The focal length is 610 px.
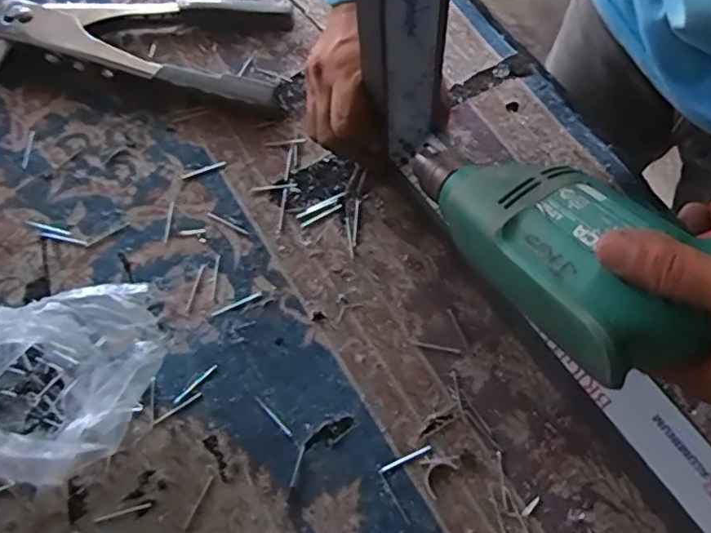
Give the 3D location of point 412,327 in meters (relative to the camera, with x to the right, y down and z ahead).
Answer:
(0.041, 0.043, 0.435)

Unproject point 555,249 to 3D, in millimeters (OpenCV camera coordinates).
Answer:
(98, -8, 293)

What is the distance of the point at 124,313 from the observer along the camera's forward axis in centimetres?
39.9

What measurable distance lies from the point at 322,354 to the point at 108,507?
0.162 metres

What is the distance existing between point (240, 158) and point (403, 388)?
0.223m

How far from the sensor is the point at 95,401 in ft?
1.258

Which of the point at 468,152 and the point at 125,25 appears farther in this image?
the point at 125,25

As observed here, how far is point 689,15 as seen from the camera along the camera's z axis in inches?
13.89

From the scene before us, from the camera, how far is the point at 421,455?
1.322 ft

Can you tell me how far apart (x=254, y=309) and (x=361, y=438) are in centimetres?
11.9

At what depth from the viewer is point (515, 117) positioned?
0.498 meters

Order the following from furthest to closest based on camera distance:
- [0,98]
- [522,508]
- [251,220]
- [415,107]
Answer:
[0,98] → [251,220] → [415,107] → [522,508]

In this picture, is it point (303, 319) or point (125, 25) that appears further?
point (125, 25)

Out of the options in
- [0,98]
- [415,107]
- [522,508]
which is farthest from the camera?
[0,98]

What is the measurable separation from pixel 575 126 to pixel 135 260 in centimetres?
36.1

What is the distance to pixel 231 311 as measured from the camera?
0.448m

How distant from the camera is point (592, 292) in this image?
0.269m

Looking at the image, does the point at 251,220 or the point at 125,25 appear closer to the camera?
the point at 251,220

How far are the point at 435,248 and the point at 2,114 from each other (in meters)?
0.368

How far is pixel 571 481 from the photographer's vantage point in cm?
39.0

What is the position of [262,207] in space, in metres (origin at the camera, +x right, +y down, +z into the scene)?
(-0.070, -0.045, 0.478)

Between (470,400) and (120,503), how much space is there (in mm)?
234

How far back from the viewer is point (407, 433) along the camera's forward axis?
1.339 feet
